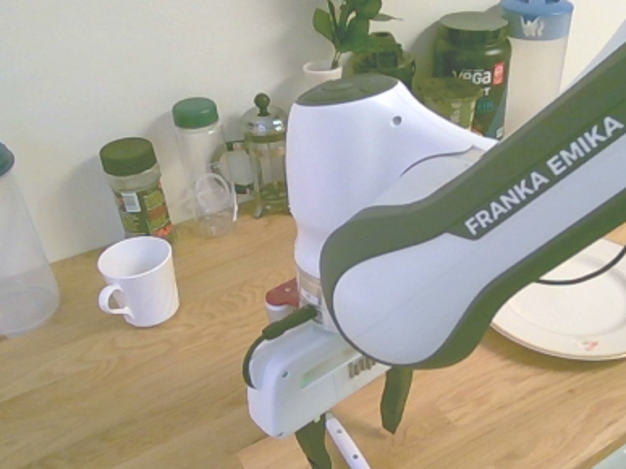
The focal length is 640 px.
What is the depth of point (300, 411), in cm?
48.9
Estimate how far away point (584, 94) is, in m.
0.262
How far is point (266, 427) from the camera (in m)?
0.478
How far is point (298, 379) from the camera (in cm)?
47.3
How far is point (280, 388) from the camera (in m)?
0.463
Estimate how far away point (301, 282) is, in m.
0.472
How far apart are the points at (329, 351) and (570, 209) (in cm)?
25.6
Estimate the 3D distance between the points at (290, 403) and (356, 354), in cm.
6.8
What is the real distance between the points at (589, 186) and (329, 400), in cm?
30.4
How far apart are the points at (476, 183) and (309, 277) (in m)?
0.199
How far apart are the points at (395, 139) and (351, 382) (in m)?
0.214
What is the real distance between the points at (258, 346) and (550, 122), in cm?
27.3
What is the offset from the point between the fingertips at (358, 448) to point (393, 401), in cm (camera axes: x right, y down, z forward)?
3.4, -4.5, -0.2
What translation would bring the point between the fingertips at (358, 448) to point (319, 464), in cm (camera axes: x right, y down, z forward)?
-3.2, 0.0, -4.9
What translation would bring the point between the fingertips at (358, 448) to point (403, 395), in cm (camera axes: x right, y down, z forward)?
4.3, -5.1, -0.3
